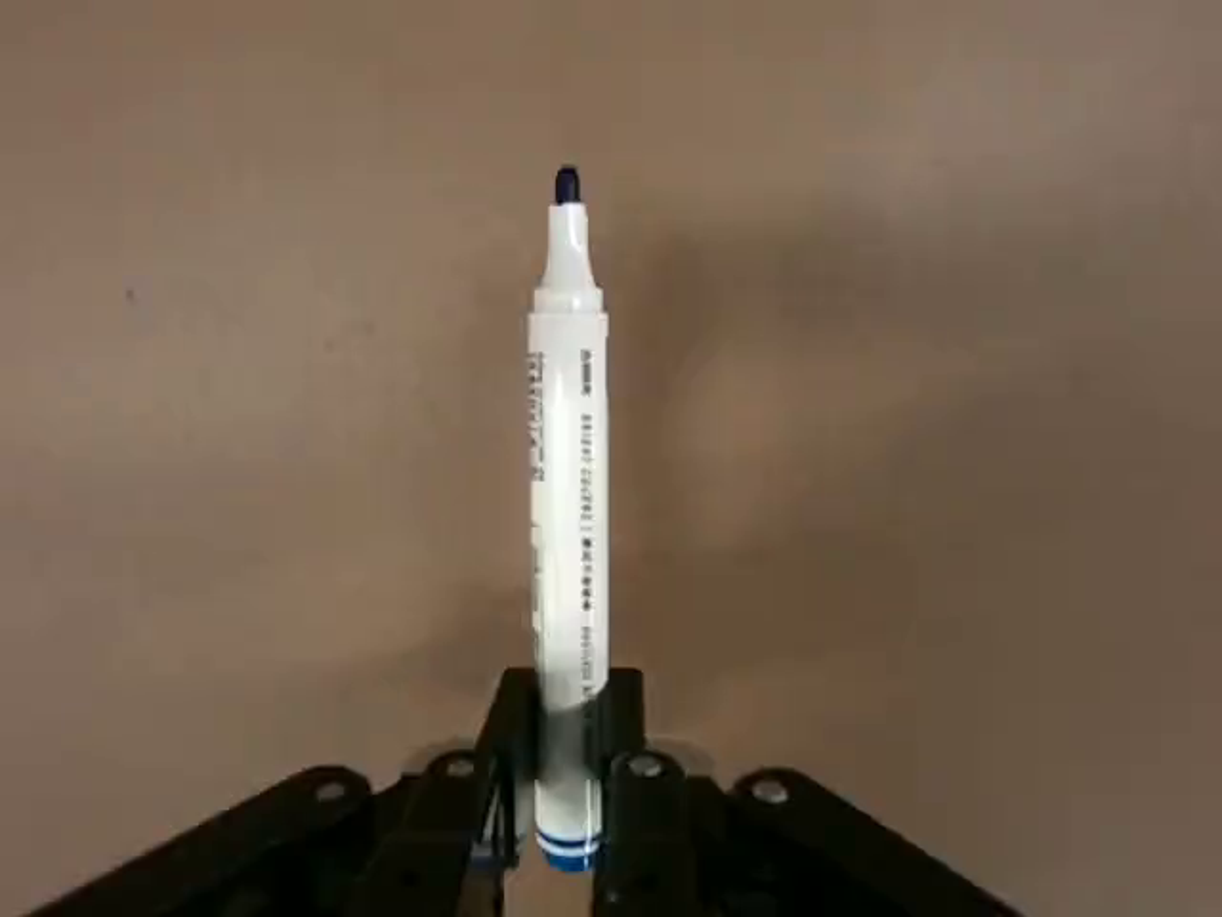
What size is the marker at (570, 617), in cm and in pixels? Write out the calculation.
Physical size ≈ 13.3 cm
Endpoints: (564, 167), (574, 870)
Apparent size = √((574 − 564)² + (870 − 167)²) = 703 px
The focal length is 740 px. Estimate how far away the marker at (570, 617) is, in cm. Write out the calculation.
Depth = focal length × physical size / apparent size = 740 × 13.3 / 703 = 14.0 cm
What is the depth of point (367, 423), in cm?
18.3
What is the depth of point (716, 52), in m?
0.17
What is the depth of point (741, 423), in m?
0.18
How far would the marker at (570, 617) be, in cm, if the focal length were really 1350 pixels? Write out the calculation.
Depth = focal length × physical size / apparent size = 1350 × 13.3 / 703 = 25.5 cm
